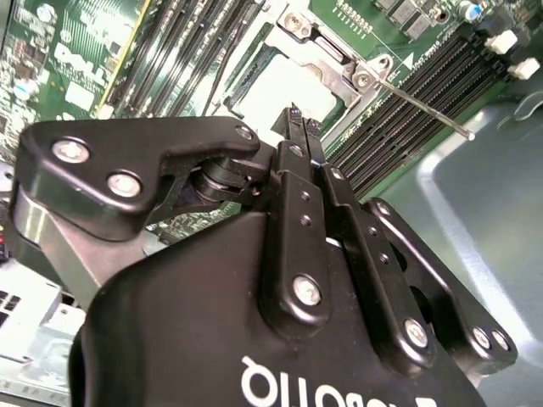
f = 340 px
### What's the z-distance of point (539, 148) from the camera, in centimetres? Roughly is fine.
16

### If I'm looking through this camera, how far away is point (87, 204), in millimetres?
68

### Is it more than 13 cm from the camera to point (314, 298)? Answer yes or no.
No

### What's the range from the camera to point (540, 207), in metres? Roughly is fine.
0.14

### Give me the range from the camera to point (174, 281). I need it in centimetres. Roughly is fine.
6

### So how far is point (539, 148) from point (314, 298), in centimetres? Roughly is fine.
15

